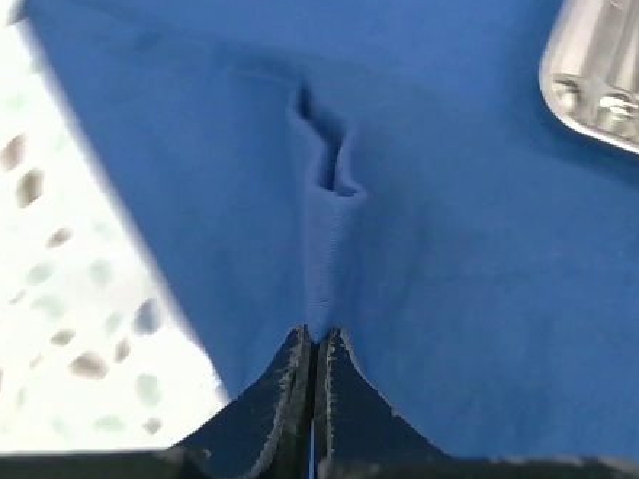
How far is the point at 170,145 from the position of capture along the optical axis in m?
0.327

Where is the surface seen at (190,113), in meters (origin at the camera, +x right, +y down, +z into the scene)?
(-0.073, -0.071, 0.326)

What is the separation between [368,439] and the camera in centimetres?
7.8

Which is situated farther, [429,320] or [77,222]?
[77,222]

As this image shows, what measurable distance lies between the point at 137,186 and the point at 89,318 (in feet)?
0.267

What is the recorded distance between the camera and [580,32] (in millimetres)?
302

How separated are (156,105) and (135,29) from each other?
4.5 centimetres

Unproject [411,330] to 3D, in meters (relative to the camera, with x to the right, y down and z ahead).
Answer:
(0.051, 0.050, 0.312)

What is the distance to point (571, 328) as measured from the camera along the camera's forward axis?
302 mm

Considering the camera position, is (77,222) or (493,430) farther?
(77,222)

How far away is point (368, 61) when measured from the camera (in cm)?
31.5

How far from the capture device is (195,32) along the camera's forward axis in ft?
1.072

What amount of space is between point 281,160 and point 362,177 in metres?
0.047

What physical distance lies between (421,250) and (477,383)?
0.262 ft

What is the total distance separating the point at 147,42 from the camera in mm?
329

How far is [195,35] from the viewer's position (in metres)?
0.327

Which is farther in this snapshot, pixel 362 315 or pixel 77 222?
pixel 77 222
